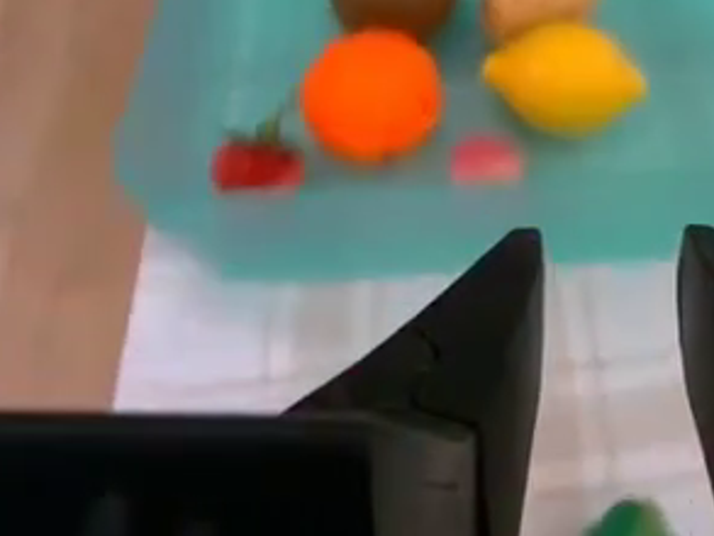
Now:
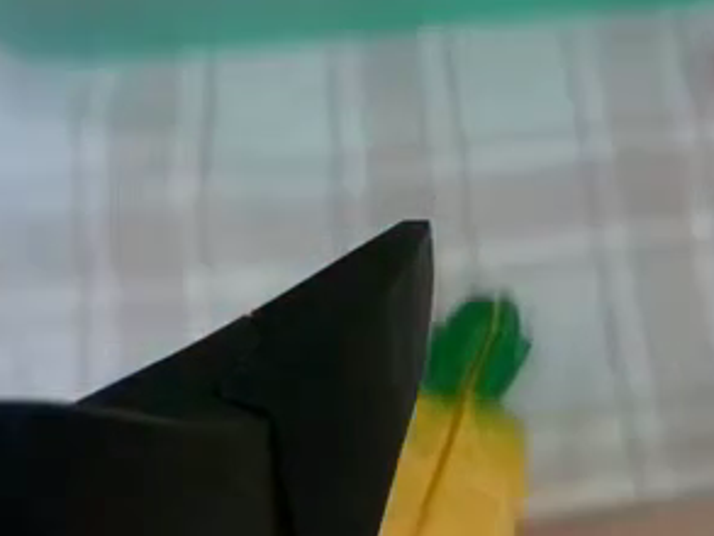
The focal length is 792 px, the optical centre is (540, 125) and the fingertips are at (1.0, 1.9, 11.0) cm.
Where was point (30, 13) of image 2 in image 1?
[239, 233]
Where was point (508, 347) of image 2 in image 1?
out of view
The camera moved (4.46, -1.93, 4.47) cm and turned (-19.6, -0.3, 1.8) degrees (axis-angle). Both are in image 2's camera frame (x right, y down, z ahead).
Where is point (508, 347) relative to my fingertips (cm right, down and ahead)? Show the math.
In image 1: out of view, so can't triangulate
Estimated depth ≈ 19.7 cm
Right of the camera = (x - centre x) * depth / focal length = (508 - 540) * 19.7 / 792 = -0.8 cm
Down from the camera = (y - centre y) * depth / focal length = (347 - 125) * 19.7 / 792 = 5.5 cm
From the fingertips = (right, down, depth) - fingertips = (-0.8, 5.5, 19.7) - (1.0, 1.9, 11.0) = (-1.8, 3.6, 8.7) cm
Between the fingers? no
